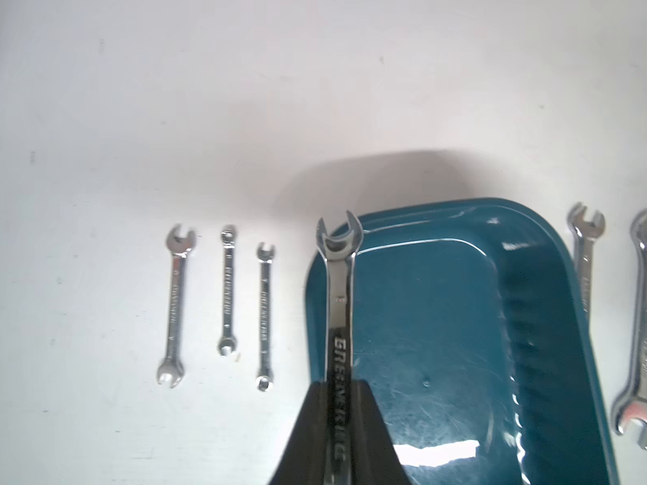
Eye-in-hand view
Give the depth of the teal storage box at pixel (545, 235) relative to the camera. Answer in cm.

17.0cm.

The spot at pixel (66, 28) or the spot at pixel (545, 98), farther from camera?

The spot at pixel (66, 28).

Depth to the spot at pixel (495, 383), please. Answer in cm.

21.0cm.

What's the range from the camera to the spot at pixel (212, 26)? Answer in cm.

25.8cm.

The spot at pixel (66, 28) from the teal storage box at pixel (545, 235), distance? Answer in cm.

44.3cm.

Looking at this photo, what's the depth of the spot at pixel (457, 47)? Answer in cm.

23.7cm.

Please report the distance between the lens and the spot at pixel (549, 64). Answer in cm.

22.9cm.

